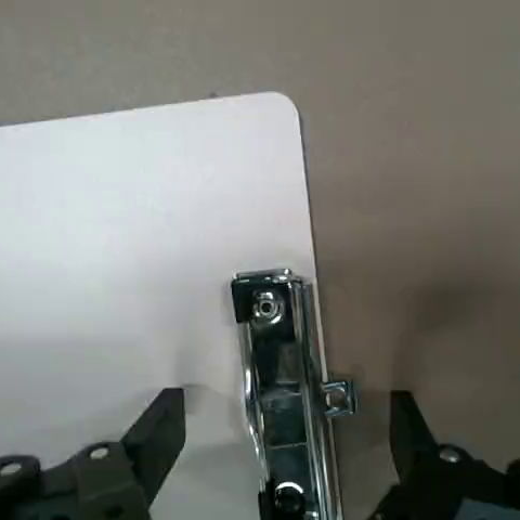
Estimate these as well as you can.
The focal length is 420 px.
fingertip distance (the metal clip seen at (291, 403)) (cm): 1.2
